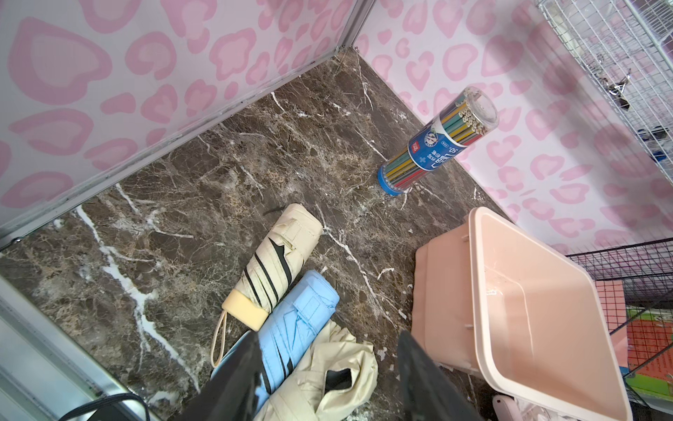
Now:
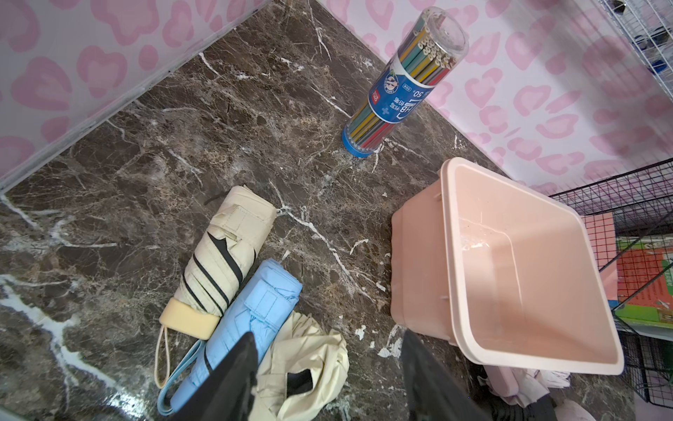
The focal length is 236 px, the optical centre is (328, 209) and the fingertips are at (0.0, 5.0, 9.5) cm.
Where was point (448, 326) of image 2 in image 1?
[471, 353]
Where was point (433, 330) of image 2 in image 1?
[453, 357]
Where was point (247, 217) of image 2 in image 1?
[301, 230]
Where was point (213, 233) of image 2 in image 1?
[274, 240]
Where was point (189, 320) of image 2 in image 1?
[247, 311]
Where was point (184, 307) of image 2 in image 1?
[244, 299]
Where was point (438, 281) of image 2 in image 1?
[462, 311]
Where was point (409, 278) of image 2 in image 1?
[431, 309]
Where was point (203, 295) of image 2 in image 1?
[261, 291]
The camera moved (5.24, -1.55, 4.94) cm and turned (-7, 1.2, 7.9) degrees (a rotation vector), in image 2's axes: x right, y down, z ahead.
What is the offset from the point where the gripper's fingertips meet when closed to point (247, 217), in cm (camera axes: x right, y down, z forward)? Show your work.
In image 1: (301, 230)
Lens distortion: small
Corrected for the turn = (301, 230) rotated by (7, -1.2, -7.9) degrees = (297, 205)
Shift in x = 297 - 247 = 50 px
Pixels from centre = 297 - 328 = -31 px
Depth = (focal length * move right - pixels from centre * move ahead) / shift = (236 * 5.24 - (-31) * 4.94) / 50 = (1236.64 - (-153.14)) / 50 = 1389.78 / 50 = 27.8 cm
Right of the camera ~ -9.6 cm
Down from the camera ~ 0.8 cm
From the fingertips = (right, down, depth) - fingertips = (-9.6, 0.8, 27.8) - (0.0, 5.0, 9.5) = (-9.6, -4.2, 18.3) cm
Between the fingers? no
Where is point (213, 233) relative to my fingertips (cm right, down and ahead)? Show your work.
In image 1: (274, 240)
Lens distortion: small
Corrected for the turn = (274, 240) rotated by (7, -1.2, -7.9) degrees = (272, 219)
Shift in x = 272 - 213 = 59 px
Pixels from centre = 272 - 328 = -56 px
Depth = (focal length * move right - pixels from centre * move ahead) / shift = (236 * 5.24 - (-56) * 4.94) / 59 = (1236.64 - (-276.64)) / 59 = 1513.28 / 59 = 25.6 cm
Right of the camera = (x - centre x) * depth / focal length = (213 - 328) * 25.6 / 236 = -12.5 cm
Down from the camera = (y - centre y) * depth / focal length = (233 - 209) * 25.6 / 236 = 2.6 cm
From the fingertips = (right, down, depth) - fingertips = (-12.5, 2.6, 25.6) - (0.0, 5.0, 9.5) = (-12.5, -2.4, 16.1) cm
Between the fingers? no
